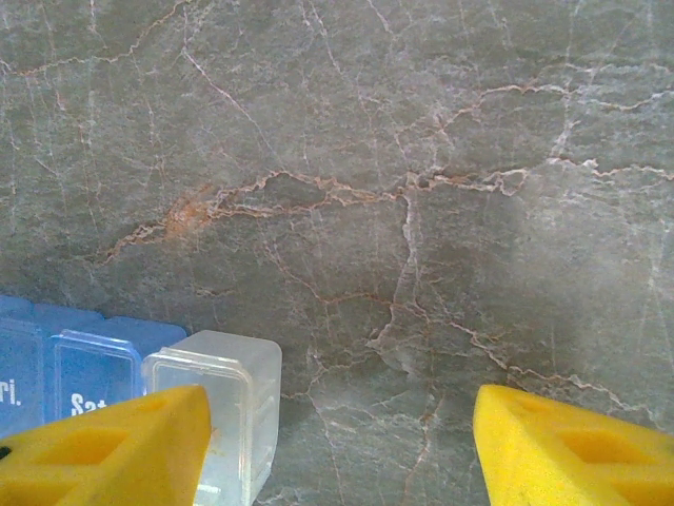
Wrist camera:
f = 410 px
From the camera, how far is point <229, 203>?
0.112 metres
How far away does point <511, 191> sit from the point where this was shot?
0.094 metres
Point <651, 109> is how far from the camera?
0.085 metres
Say which is more distant from the camera: point <52, 263> or point <244, 425>.
Point <52, 263>
